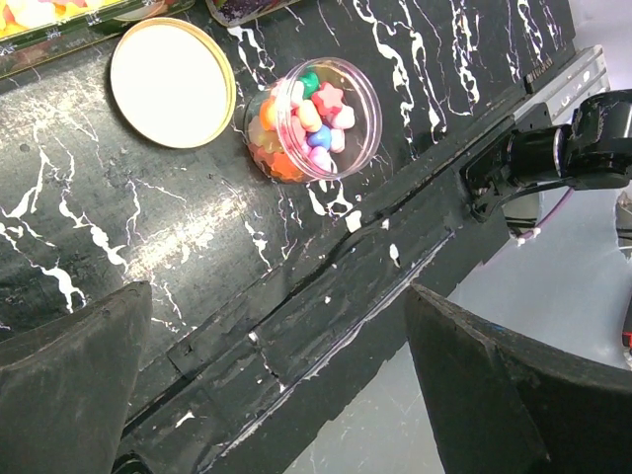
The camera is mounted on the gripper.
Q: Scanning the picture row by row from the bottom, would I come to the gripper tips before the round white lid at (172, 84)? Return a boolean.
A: true
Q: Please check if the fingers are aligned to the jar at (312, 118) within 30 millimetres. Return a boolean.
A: false
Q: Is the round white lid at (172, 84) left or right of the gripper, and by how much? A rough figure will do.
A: left: 73 millimetres
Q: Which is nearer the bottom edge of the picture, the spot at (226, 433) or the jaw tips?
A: the spot at (226, 433)
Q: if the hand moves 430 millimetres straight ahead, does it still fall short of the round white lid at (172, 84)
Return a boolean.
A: false
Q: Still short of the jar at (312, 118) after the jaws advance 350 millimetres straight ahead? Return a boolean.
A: false
